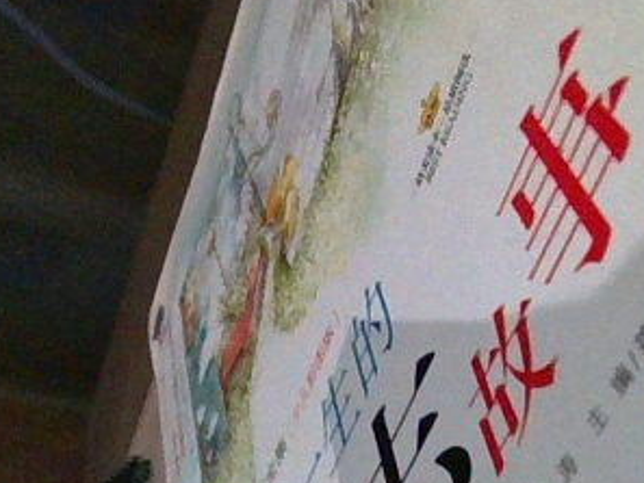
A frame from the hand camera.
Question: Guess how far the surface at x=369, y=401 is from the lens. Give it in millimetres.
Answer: 102 millimetres

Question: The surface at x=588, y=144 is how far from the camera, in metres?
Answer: 0.074 metres

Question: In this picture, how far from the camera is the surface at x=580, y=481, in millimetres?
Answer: 67 millimetres

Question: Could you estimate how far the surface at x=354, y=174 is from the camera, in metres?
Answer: 0.121 metres

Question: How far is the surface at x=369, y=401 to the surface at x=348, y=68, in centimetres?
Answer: 5.3 centimetres

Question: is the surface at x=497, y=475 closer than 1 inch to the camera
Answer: no

